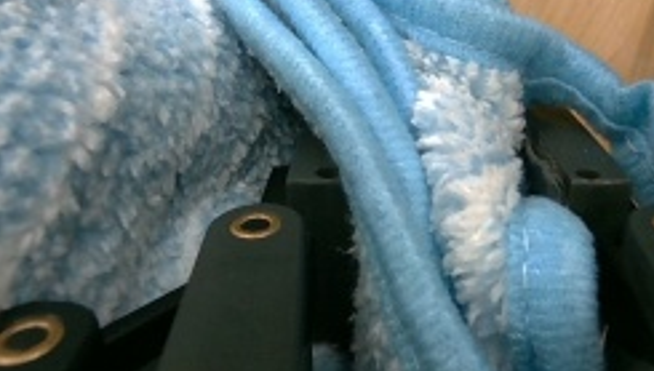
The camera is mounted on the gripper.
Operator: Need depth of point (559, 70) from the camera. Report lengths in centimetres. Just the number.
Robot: 8.1
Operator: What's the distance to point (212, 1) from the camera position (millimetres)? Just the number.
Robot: 83
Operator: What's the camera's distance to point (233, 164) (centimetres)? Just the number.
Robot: 8.5
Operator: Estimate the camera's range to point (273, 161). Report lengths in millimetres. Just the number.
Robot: 90
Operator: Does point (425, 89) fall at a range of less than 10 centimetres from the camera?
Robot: Yep.
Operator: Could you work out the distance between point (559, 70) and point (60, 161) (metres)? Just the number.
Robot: 0.066
